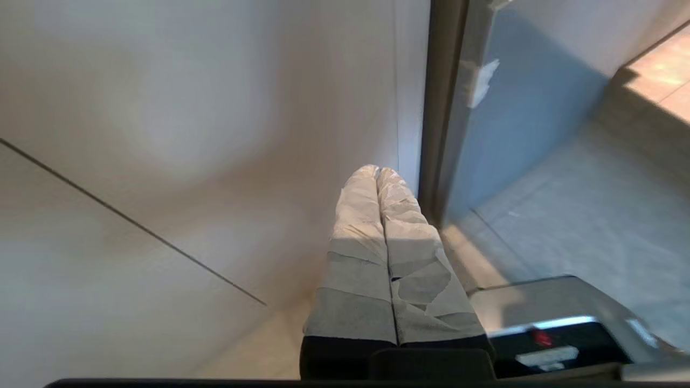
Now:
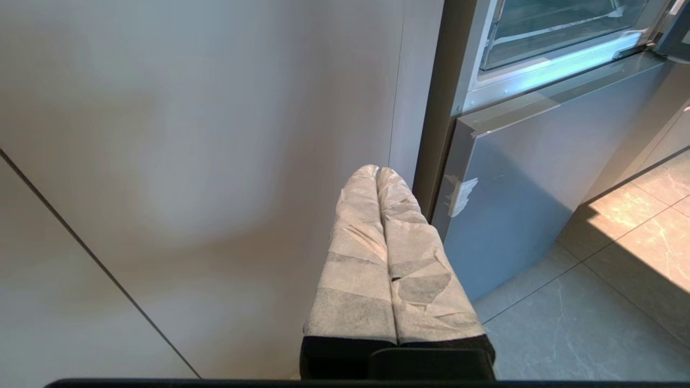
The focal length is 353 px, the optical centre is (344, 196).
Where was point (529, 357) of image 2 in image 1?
[556, 234]
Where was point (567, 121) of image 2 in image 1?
out of view
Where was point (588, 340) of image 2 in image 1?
[619, 211]
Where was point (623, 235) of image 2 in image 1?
[667, 96]
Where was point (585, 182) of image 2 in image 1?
[626, 41]
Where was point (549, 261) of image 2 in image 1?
[580, 136]
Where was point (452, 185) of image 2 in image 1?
[469, 71]
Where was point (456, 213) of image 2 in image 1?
[476, 104]
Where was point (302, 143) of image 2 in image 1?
[293, 49]
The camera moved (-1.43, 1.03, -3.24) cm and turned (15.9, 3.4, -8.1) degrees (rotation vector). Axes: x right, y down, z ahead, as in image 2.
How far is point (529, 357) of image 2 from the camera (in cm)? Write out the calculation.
Match in image 1: (556, 234)
Lens distortion: small
With the camera's turn undone = (556, 234) rotated by (-15.9, -3.4, 8.1) degrees = (530, 366)
Shift in y = 366 - 357 = 9 px, too small to triangulate
Depth by eye ~ 110.1 cm
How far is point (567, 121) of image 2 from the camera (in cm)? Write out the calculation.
Match in image 1: out of view, so can't triangulate
Depth by eye ~ 69.2 cm
